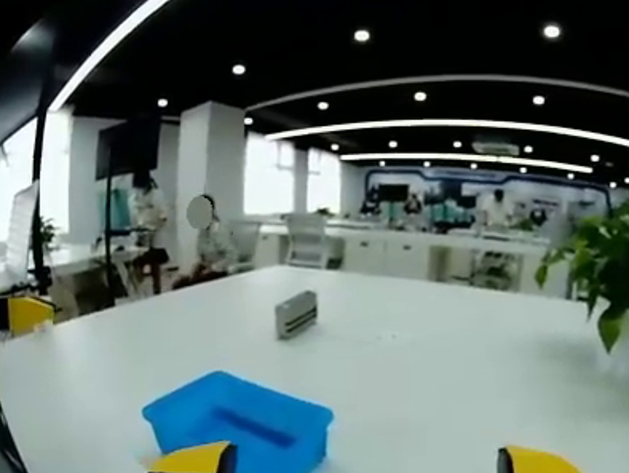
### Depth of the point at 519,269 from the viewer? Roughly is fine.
I'd say 2.3m.

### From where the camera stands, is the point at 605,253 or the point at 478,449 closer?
Should be the point at 478,449.

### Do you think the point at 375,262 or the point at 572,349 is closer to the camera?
The point at 572,349, by the look of it.

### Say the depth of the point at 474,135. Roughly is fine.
It's about 4.8m away.

